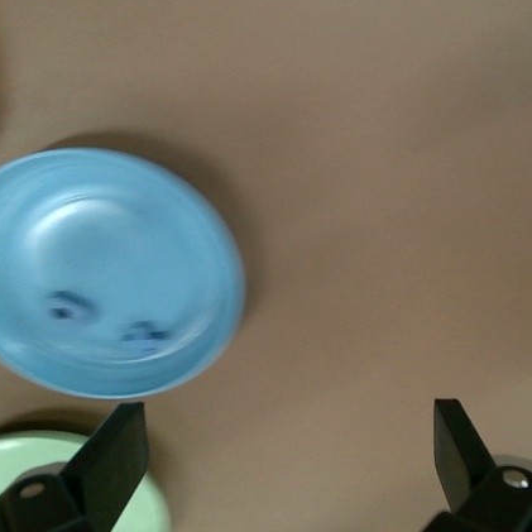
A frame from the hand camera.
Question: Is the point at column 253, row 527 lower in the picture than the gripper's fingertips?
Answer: yep

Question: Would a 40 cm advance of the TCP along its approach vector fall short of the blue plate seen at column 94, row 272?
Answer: nope

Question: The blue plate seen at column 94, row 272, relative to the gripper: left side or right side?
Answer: left

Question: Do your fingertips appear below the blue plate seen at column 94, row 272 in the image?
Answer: yep

